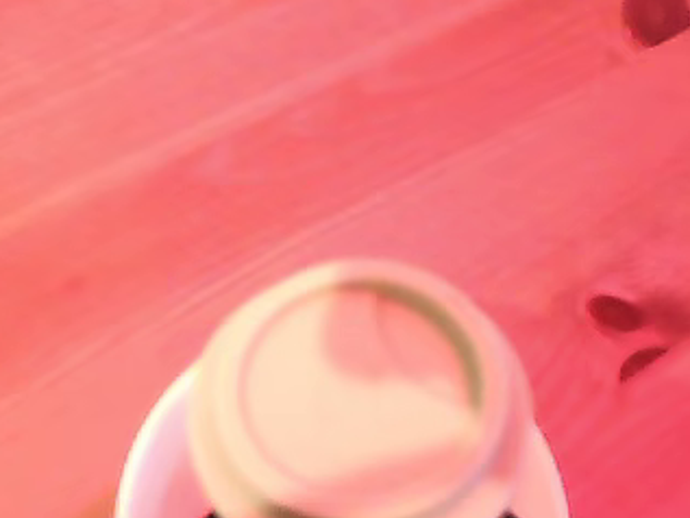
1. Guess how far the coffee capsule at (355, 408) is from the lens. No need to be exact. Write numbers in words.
four inches
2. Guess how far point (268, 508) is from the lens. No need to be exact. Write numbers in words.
three inches
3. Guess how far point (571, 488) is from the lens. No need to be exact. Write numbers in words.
eleven inches
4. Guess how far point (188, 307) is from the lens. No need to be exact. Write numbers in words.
eleven inches
